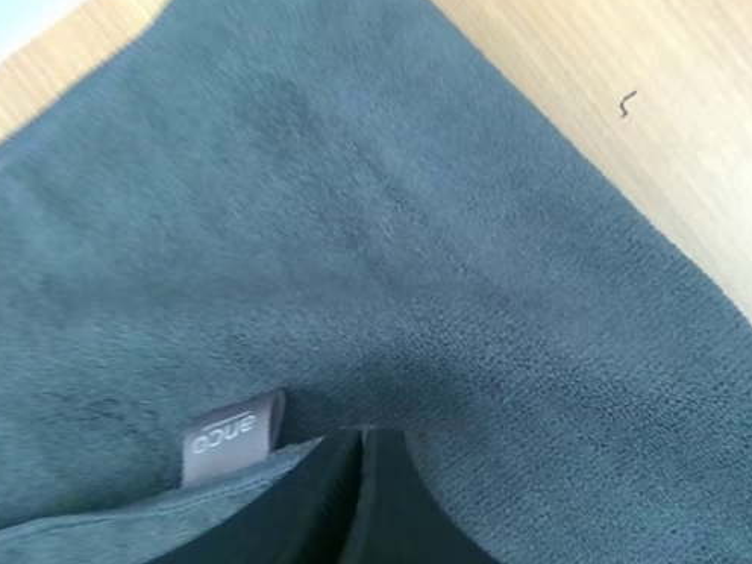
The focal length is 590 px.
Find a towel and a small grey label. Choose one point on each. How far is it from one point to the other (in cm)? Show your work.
Towel: at (299, 194), depth ≈ 18.7 cm
Small grey label: at (234, 437), depth ≈ 17.0 cm
Gap across the image ≈ 7.5 cm
Depth gap = 18.7 − 17.0 = 1.7 cm
Distance = √(gap across the image² + depth gap²) = √(7.5² + 1.7²) = 7.7 cm
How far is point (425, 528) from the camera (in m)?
0.08
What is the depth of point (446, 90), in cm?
18.3
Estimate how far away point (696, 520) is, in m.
0.17
